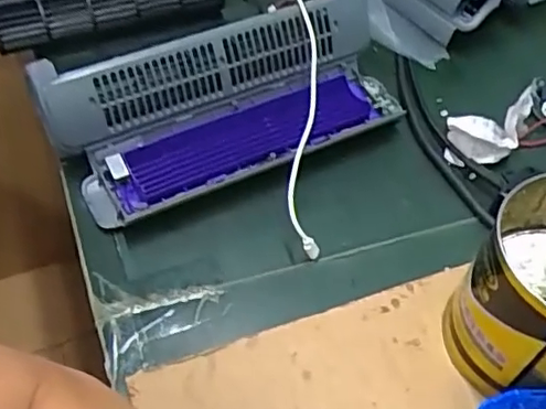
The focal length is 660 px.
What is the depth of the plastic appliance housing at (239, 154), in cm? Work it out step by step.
Edges: (82, 198), (380, 82)
Real size ≈ 28.4 cm
Size in pixels = √((380 − 82)² + (198 − 82)²) = 320 px
Depth = focal length × real size / size in pixels = 660 × 28.4 / 320 = 58.6 cm
